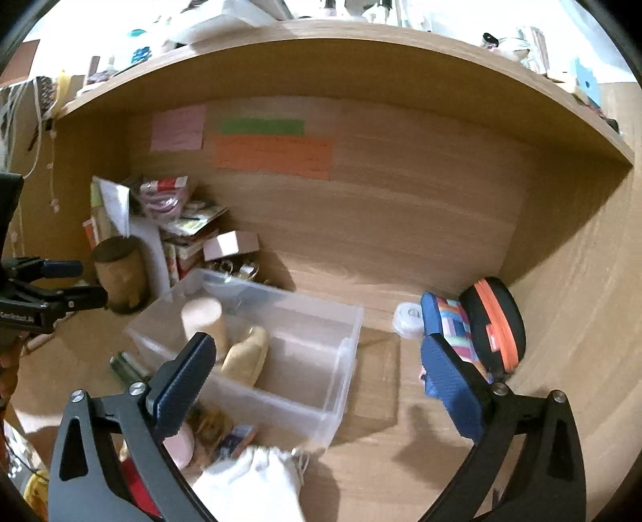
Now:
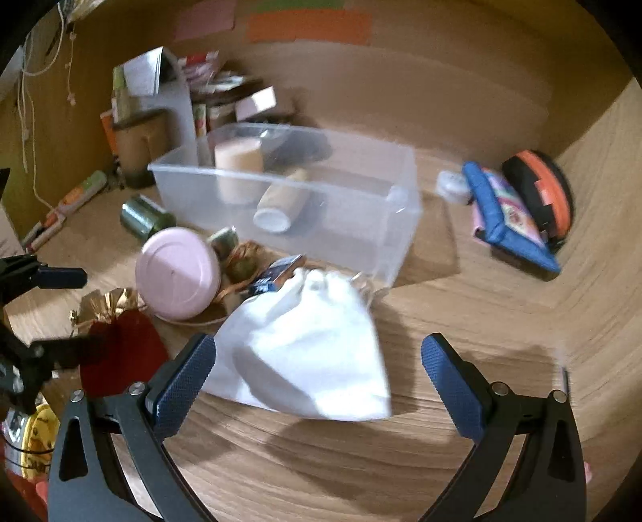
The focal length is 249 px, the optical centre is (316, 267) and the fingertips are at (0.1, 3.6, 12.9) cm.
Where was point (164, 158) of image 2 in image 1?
[139, 320]
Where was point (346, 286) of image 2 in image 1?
[282, 466]
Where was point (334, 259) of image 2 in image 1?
[284, 424]
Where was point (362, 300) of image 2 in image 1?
[294, 478]
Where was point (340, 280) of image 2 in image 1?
[278, 460]
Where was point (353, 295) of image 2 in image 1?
[286, 475]
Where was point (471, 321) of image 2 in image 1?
[397, 472]
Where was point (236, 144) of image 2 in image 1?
[200, 310]
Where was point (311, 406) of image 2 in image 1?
out of view
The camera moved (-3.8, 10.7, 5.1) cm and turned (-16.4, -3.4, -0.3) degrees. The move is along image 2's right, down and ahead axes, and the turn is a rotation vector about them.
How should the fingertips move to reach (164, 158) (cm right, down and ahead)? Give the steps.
In image 1: (139, 320)
Lens distortion: too large to triangulate
Estimated depth ≈ 21.2 cm
Right of the camera ≈ -16.4 cm
Down from the camera ≈ -11.7 cm
Offset = (right, down, depth) - fingertips = (-16.4, -11.7, 21.2) - (0.1, 3.6, 12.9) = (-16.5, -15.3, 8.3) cm
Would the fingertips close on that exact spot? no
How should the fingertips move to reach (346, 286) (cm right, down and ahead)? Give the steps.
In image 1: (282, 466)
Lens distortion: too large to triangulate
Estimated depth ≈ 14.5 cm
Right of the camera = (x - centre x) · depth / focal length = (346 - 316) · 14.5 / 249 = 1.7 cm
Down from the camera = (y - centre y) · depth / focal length = (286 - 267) · 14.5 / 249 = 1.1 cm
Offset = (right, down, depth) - fingertips = (1.7, 1.1, 14.5) - (0.1, 3.6, 12.9) = (1.6, -2.5, 1.6) cm
Would the fingertips close on that exact spot? no
